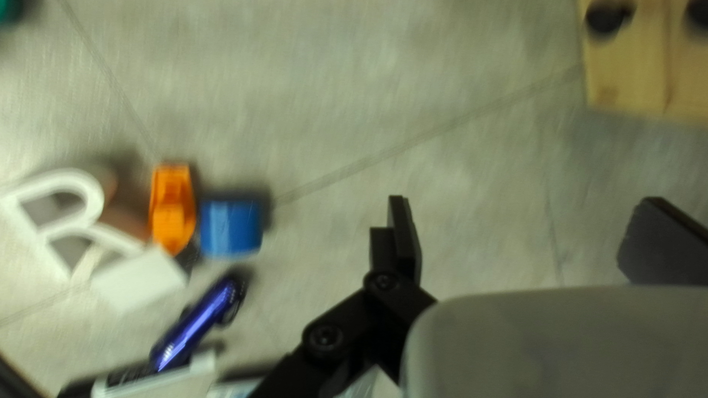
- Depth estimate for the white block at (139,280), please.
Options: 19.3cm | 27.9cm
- 27.9cm
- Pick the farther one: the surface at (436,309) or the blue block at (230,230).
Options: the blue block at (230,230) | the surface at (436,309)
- the blue block at (230,230)
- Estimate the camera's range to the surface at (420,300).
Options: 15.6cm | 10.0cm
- 10.0cm
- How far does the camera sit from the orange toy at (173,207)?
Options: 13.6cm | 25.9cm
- 25.9cm
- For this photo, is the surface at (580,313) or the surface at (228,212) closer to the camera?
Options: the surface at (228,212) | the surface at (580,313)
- the surface at (580,313)
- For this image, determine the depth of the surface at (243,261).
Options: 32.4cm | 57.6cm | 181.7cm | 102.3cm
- 32.4cm
